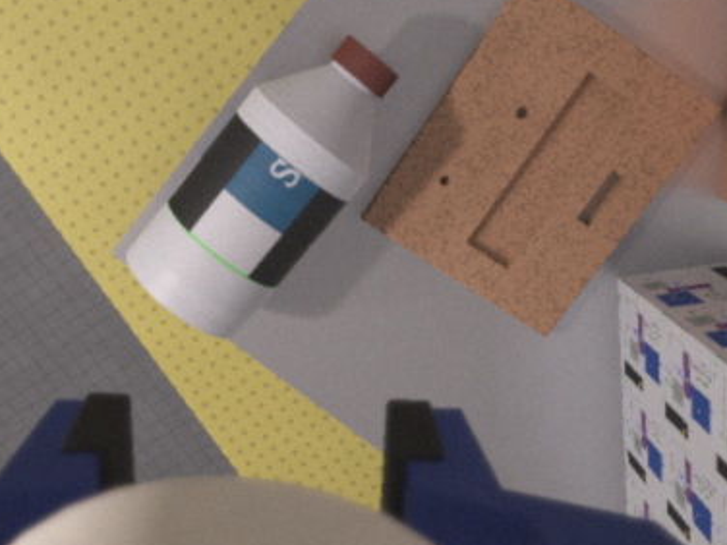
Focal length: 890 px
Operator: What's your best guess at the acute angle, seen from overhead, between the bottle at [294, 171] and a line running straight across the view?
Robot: approximately 50 deg
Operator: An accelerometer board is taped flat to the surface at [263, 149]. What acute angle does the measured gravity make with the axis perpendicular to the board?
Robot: approximately 26 deg
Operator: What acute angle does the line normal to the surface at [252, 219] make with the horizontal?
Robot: approximately 90 deg
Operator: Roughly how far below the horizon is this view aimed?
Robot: approximately 73 deg
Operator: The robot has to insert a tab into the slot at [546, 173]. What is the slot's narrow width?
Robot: approximately 2.6 cm
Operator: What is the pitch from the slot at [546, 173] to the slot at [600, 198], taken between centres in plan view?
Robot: approximately 3.1 cm
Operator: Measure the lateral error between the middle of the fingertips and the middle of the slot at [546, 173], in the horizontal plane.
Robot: approximately 13.2 cm
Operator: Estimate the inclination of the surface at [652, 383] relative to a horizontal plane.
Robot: approximately 90 deg
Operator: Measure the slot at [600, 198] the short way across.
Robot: approximately 0.8 cm
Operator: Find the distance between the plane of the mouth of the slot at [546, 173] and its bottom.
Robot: approximately 0.6 cm
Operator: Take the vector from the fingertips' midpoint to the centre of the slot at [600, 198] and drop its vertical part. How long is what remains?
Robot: approximately 16.2 cm
